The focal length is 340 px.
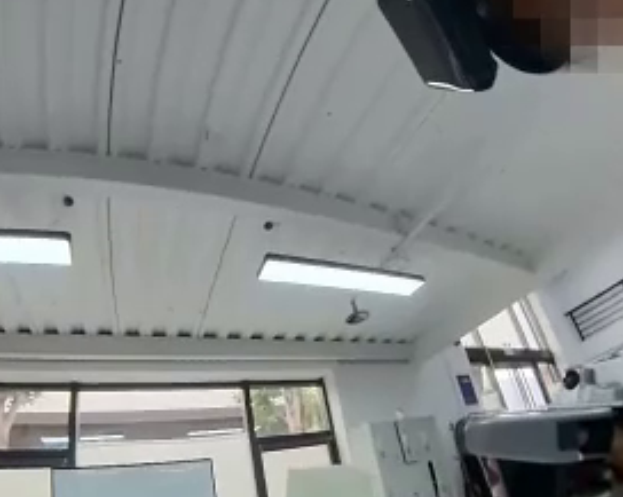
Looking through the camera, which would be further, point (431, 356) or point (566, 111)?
point (431, 356)

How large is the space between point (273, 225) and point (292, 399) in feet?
7.280

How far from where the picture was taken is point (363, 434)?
290.4 cm

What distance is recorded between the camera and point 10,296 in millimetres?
2138

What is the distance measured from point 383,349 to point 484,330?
308.4cm

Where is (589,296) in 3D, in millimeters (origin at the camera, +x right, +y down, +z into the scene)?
(6879, 795, 7169)

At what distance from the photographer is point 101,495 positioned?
1.785 m

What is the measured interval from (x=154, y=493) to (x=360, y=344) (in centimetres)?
275.5

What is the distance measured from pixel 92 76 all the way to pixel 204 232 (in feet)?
3.565

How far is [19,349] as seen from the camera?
7.848 ft

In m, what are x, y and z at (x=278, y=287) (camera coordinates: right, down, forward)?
(-0.271, 0.309, 2.809)

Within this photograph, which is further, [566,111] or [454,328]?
[454,328]

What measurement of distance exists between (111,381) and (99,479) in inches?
44.66

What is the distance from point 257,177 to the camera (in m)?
1.965

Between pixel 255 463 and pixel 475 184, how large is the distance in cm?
308.9

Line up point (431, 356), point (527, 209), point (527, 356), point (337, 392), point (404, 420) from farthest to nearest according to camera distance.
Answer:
point (527, 356), point (431, 356), point (337, 392), point (404, 420), point (527, 209)

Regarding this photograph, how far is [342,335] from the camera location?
379.0 cm

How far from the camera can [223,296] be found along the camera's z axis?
9.044 ft

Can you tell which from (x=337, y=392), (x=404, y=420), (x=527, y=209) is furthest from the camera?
(x=337, y=392)

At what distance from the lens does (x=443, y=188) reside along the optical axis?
227.3 cm

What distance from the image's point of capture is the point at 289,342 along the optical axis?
358.4 cm

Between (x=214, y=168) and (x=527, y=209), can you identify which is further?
(x=527, y=209)

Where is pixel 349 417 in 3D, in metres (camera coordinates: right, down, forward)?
(0.408, 1.807, 3.385)
